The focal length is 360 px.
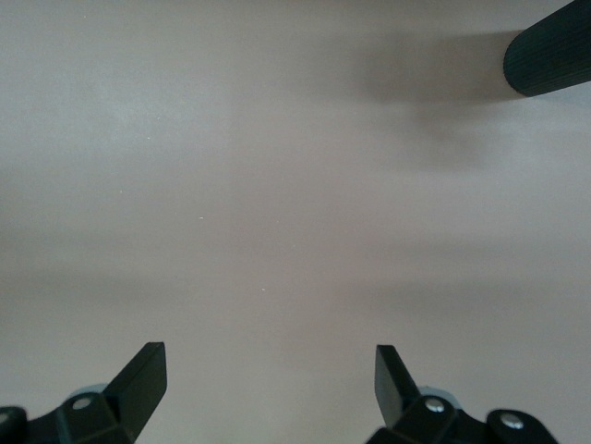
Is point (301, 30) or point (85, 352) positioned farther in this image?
point (85, 352)

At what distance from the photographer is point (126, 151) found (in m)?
0.545

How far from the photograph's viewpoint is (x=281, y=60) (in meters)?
0.521

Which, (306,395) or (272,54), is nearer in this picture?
(272,54)

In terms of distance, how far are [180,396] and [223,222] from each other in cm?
31.8

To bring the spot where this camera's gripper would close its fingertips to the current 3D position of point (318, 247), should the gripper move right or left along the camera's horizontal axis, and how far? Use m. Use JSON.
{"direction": "right", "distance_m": 0.043}

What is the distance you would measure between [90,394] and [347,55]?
20.64 inches

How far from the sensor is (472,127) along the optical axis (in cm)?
53.5

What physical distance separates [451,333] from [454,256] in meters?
0.132

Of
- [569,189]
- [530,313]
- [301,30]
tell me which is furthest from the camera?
[530,313]

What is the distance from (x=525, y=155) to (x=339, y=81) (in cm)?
30.7

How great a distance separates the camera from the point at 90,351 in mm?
602

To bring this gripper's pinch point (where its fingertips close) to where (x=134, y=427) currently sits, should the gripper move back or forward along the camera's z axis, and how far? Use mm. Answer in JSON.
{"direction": "back", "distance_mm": 44}

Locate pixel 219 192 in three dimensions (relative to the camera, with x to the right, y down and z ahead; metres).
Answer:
(-0.122, -0.047, 0.555)

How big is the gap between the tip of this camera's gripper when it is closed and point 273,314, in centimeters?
43.6

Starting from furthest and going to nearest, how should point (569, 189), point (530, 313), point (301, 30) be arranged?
1. point (530, 313)
2. point (569, 189)
3. point (301, 30)

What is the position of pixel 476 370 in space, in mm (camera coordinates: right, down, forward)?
(304, 250, 604)

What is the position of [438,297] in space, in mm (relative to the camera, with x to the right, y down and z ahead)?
(229, 121, 582)

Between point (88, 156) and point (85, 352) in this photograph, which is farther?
point (85, 352)

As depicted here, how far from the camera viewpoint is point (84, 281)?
1.905ft

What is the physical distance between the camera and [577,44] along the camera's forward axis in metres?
0.363

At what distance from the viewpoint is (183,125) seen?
0.538 metres

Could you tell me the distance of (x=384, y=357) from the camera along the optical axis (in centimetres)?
13.7

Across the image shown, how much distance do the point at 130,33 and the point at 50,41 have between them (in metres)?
0.119

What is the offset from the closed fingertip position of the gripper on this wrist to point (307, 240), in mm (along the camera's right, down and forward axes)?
(27, -32, 403)

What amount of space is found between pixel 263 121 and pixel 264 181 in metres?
0.090

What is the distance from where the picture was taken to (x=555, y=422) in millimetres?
619
